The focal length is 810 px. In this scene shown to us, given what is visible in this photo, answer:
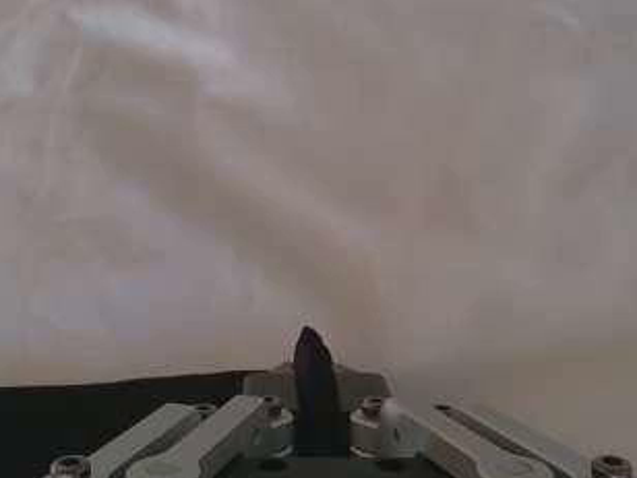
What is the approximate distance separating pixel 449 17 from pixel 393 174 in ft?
0.246

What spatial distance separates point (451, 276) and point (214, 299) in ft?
0.263

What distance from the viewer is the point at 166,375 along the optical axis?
0.250 m

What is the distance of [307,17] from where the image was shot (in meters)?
0.341

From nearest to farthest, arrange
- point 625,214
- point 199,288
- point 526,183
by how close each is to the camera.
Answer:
point 625,214
point 526,183
point 199,288

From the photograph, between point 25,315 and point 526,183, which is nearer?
point 526,183

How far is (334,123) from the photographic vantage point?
0.291 meters

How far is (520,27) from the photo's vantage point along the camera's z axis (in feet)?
0.912

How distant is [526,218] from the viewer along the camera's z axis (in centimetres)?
22.7

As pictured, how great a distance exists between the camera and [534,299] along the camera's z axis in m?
0.211

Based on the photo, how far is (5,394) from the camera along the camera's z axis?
25.8 centimetres

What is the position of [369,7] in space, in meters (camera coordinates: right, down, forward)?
(0.020, -0.093, 0.325)

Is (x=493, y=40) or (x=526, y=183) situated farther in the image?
(x=493, y=40)

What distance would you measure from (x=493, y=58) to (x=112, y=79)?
19.3 cm

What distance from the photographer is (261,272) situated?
0.862 feet

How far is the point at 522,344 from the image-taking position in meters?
0.204

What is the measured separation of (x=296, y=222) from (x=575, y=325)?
0.101m

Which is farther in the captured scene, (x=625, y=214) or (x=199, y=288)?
(x=199, y=288)

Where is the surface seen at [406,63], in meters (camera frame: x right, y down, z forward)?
(0.031, -0.064, 0.293)

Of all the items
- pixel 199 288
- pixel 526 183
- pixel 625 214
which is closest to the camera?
pixel 625 214

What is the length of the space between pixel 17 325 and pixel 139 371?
0.209ft

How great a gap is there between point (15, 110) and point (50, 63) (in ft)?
0.125

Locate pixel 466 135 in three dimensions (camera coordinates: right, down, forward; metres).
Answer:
(0.046, -0.033, 0.258)
